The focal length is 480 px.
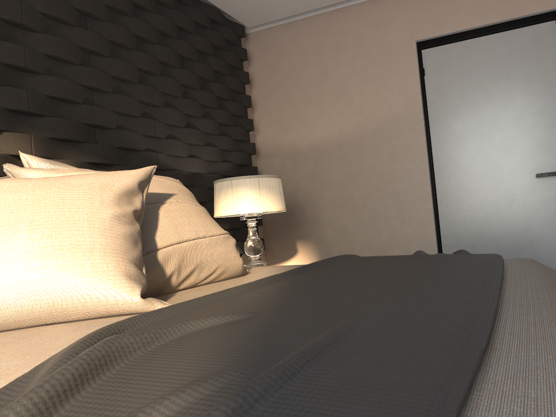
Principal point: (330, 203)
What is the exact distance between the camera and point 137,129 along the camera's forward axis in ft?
9.09

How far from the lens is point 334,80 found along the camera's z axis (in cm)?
390

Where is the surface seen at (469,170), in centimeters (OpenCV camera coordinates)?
(104, -25, 355)

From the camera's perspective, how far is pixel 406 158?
3.67 m

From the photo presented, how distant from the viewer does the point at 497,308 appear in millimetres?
830

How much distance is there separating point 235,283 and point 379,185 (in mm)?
2383

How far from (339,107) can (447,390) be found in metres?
3.52

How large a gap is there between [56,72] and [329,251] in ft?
7.60

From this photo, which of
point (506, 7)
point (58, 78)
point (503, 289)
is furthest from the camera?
point (506, 7)

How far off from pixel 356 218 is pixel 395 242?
37 centimetres

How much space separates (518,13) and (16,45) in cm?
306

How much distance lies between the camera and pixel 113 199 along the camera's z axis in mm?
1169

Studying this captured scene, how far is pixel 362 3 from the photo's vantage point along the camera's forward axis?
12.5 feet

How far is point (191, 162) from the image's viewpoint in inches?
126

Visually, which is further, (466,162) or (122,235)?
(466,162)

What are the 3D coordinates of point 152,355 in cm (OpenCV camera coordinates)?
(-25, 21, 67)

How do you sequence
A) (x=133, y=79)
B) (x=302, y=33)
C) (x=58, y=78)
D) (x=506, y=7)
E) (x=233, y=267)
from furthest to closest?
1. (x=302, y=33)
2. (x=506, y=7)
3. (x=133, y=79)
4. (x=58, y=78)
5. (x=233, y=267)

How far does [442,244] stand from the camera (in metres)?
3.63

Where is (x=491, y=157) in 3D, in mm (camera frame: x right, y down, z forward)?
(1178, -340, 3490)

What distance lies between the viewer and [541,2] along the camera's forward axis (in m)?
3.31

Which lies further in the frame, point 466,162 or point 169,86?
point 466,162

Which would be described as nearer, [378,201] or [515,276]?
[515,276]

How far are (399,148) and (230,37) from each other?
1607 mm
